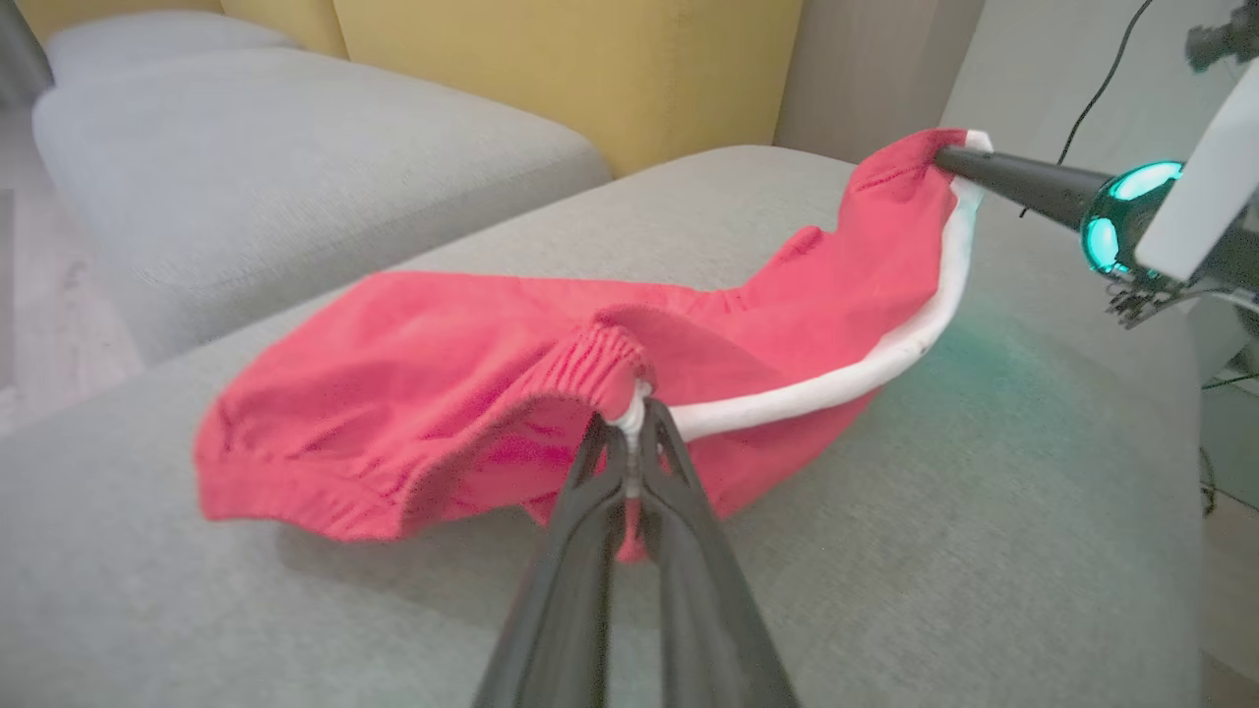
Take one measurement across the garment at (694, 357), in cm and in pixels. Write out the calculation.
Actual span ≈ 28.8 cm
Endpoints: (200, 486), (961, 288)
Apparent span = √((961 − 200)² + (486 − 288)²) = 786 px
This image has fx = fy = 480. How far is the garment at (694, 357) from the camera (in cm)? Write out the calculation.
Depth = focal length × actual span ÷ apparent span = 480 × 28.8 ÷ 786 = 17.6 cm
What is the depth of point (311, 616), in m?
0.156
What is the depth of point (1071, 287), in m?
0.357
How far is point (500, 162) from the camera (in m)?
0.571
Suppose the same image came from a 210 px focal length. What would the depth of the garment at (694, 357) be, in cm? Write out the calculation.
Depth = focal length × actual span ÷ apparent span = 210 × 28.8 ÷ 786 = 7.7 cm
